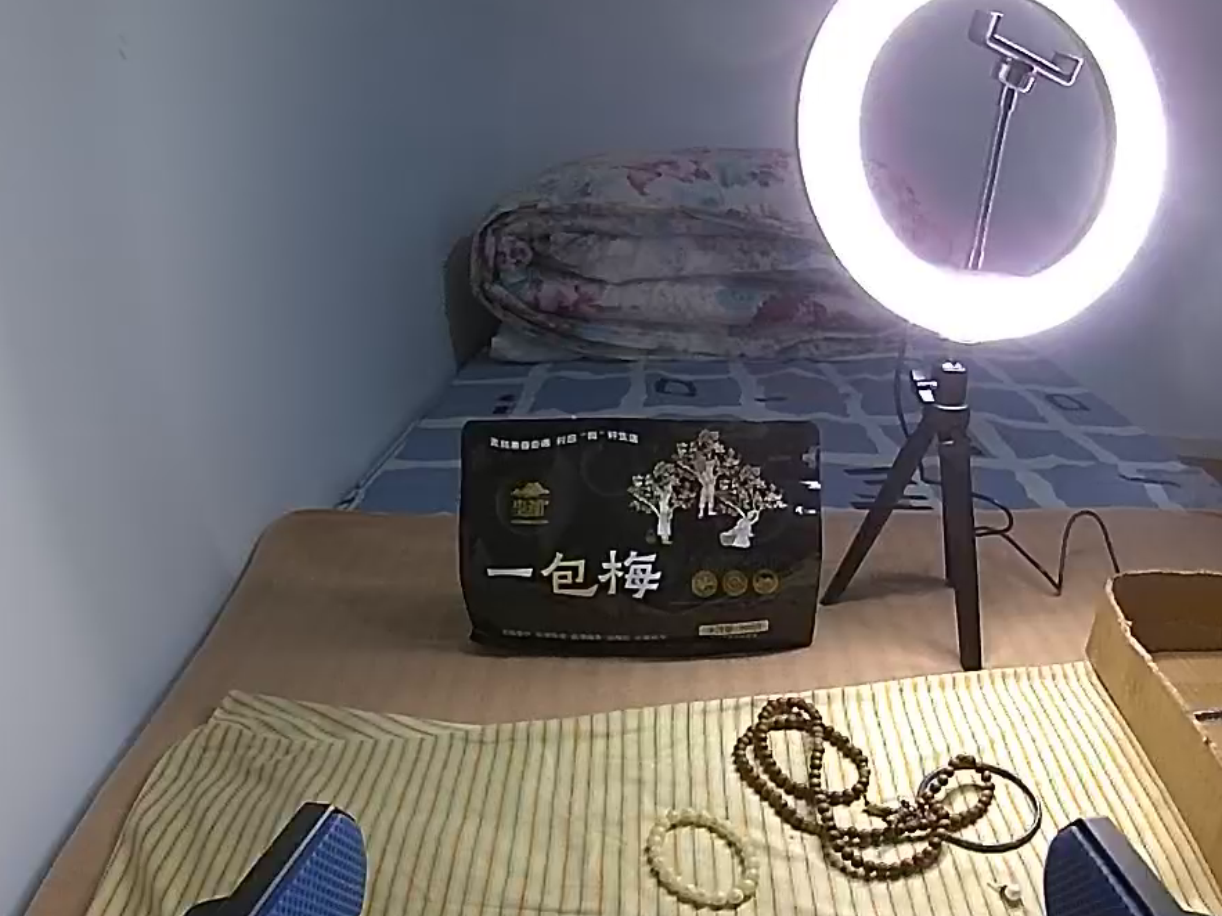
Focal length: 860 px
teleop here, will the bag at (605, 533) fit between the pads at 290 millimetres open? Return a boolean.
true

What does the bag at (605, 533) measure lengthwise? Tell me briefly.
Maybe 232 millimetres.

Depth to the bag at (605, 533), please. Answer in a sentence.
It's roughly 538 millimetres from the lens.

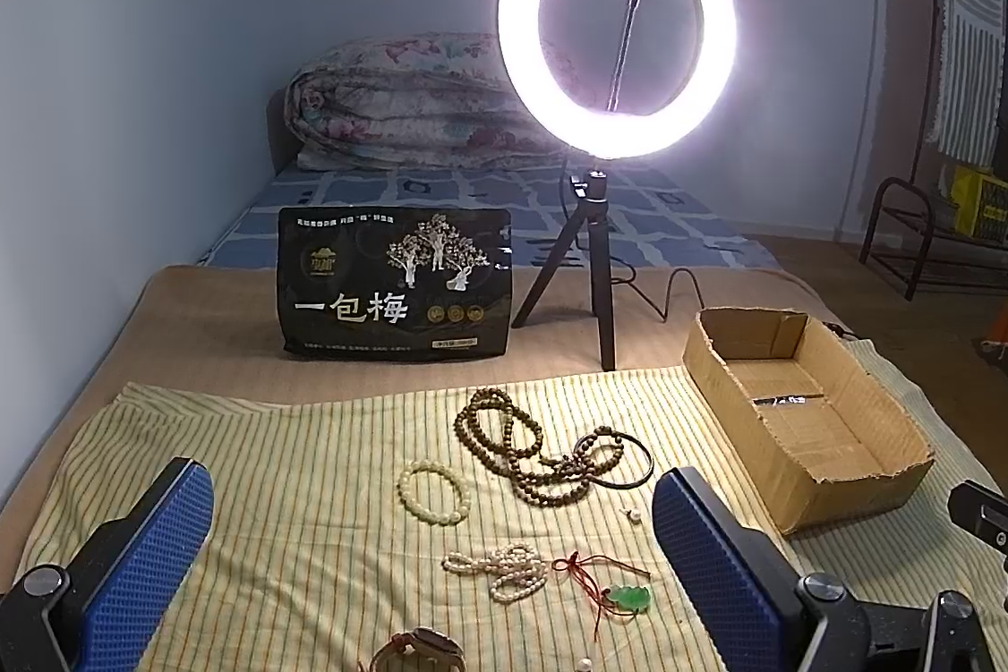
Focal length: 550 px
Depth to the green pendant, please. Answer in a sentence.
It's roughly 308 millimetres from the lens.

